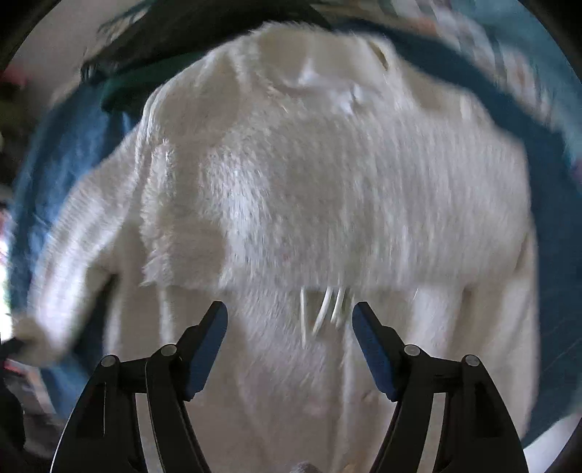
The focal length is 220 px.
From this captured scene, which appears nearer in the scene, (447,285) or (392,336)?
(392,336)

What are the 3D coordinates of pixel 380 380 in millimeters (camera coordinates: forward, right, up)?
(69, 37, -50)

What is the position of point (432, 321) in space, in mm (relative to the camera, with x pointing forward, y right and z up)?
(147, 121, -59)

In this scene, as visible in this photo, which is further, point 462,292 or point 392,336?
point 462,292

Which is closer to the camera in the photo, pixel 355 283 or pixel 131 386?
pixel 131 386

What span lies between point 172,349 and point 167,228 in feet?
0.396

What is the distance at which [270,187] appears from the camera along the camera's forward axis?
15.1 cm

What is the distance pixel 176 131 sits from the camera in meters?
0.165

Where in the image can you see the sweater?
[327, 175]

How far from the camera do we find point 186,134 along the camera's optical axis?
0.166 m

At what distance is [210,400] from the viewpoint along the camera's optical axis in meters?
0.150

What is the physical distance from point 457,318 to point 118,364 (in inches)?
8.93

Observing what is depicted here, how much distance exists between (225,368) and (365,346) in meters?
0.117

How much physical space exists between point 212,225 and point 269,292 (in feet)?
0.216

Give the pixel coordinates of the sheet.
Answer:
(54, 164)

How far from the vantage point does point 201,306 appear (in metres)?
0.164

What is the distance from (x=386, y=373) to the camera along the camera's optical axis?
2.61 inches

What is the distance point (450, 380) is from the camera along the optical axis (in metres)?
0.054

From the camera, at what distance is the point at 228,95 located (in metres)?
0.167
